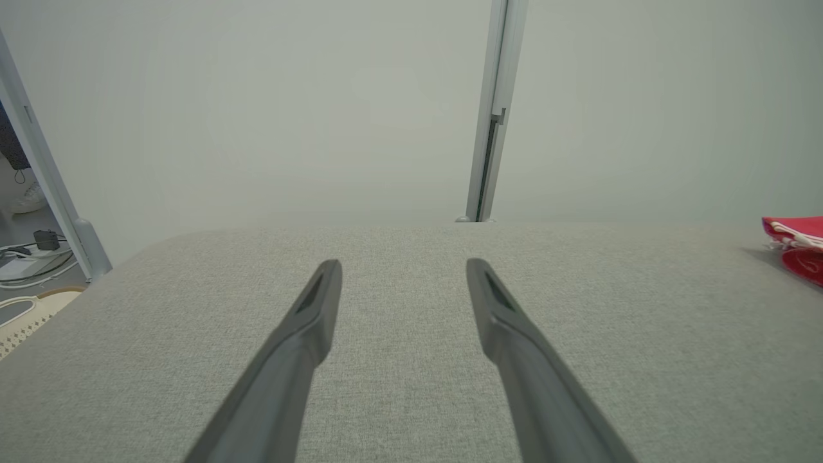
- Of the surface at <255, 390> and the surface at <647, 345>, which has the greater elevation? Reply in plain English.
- The surface at <255, 390> is higher.
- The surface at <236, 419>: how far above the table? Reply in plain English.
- Its height is 14.3 cm.
